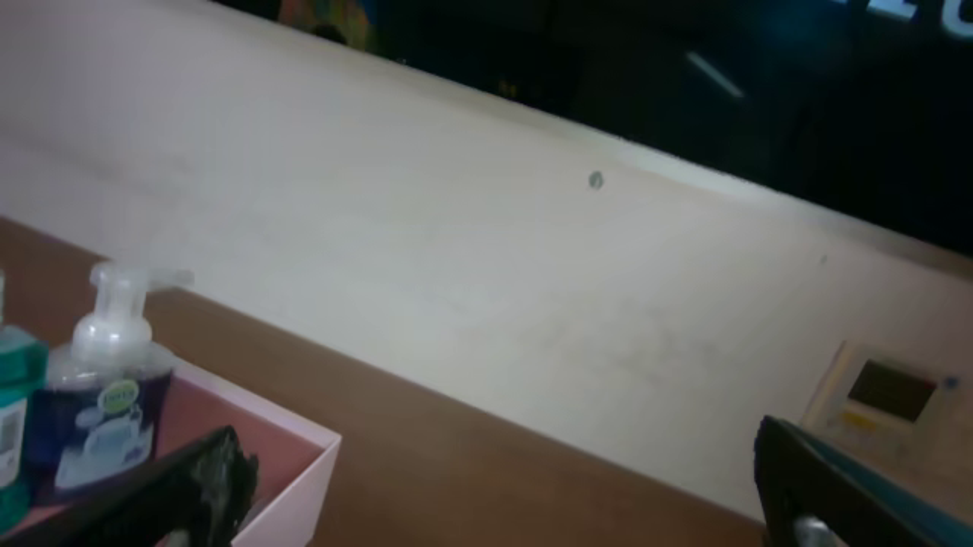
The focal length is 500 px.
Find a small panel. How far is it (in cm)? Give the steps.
Position in the image: (890, 391)
Edge pixels: (858, 377), (926, 403)
Span in pixels = √((926 − 858)² + (403 − 377)²) = 73 px
Physical span ≈ 8.2 cm
Distance from the camera = focal length × physical span / span in pixels = 500 × 8.2 / 73 = 56.2 cm
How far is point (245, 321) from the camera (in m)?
0.703
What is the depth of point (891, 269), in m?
0.561
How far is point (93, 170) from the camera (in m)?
0.699
